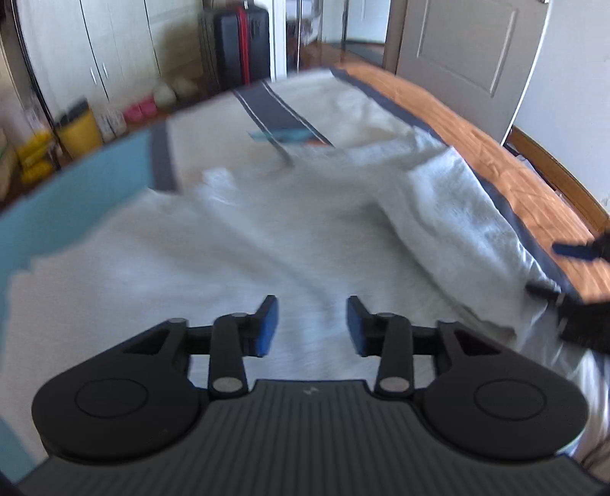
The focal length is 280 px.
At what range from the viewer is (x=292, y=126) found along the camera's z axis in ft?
1.322

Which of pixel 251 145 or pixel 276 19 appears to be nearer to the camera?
pixel 251 145

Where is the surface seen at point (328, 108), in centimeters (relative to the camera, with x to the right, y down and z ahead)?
(3.1, -21.9, 43.6)

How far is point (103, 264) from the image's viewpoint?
260mm

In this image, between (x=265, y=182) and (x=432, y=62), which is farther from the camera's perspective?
(x=432, y=62)

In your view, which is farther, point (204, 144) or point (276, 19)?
point (276, 19)

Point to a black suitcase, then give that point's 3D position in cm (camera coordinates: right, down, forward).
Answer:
[236, 50], at (-26.8, -69.6, 84.6)

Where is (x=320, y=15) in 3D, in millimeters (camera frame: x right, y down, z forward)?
(87, -1955, 1898)

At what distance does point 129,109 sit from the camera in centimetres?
131.3

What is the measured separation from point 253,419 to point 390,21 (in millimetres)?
2034

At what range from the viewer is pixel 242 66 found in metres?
0.906

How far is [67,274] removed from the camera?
0.836 ft

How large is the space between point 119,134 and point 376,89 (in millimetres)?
1369

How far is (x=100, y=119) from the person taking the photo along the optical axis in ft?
3.942

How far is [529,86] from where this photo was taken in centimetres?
89.9

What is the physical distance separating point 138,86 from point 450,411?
74.11 inches

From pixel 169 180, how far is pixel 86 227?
150mm

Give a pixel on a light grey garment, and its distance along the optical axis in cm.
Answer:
[267, 244], 26.1 cm

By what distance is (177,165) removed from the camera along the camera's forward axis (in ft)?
1.247

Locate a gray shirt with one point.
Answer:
(458,214)
